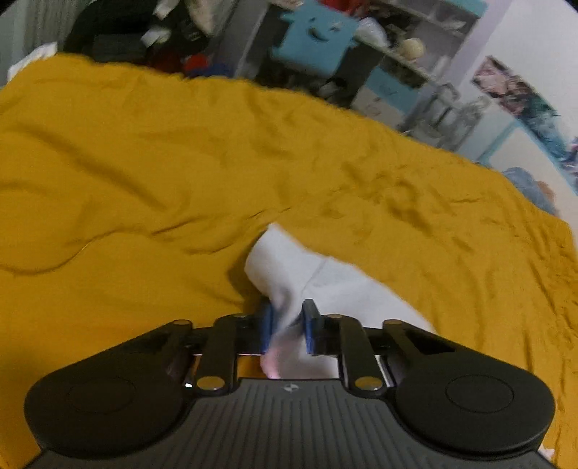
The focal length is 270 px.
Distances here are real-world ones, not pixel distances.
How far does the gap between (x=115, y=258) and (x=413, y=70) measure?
1916 millimetres

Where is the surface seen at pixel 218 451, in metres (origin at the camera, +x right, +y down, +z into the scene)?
(-0.014, 0.042, 0.040)

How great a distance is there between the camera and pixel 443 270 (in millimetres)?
336

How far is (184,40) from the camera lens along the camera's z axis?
1223 mm

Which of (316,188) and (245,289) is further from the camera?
(316,188)

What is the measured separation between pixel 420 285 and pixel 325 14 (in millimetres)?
1607

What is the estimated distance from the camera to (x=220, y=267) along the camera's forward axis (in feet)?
0.61

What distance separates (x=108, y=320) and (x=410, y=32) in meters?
2.57

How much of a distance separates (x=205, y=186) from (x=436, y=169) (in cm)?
60.1

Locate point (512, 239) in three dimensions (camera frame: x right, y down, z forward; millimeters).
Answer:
(806, -2, 725)

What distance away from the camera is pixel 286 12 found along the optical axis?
1.24 metres

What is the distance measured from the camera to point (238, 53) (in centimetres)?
154.4

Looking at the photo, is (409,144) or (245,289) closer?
(245,289)

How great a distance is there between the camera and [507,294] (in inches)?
16.49

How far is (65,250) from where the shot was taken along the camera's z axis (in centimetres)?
13.3

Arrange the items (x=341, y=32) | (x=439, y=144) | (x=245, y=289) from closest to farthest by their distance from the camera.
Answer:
(x=245, y=289)
(x=341, y=32)
(x=439, y=144)

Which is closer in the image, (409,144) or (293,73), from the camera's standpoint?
(409,144)

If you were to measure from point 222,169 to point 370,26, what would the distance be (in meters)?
2.10

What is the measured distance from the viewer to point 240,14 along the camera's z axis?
143.9 centimetres

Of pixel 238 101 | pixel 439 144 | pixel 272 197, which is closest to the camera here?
pixel 272 197

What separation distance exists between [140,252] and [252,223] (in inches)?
3.58

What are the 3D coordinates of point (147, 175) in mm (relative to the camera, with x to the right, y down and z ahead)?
(-110, -49, 182)

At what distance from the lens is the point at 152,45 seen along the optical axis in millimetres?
1187
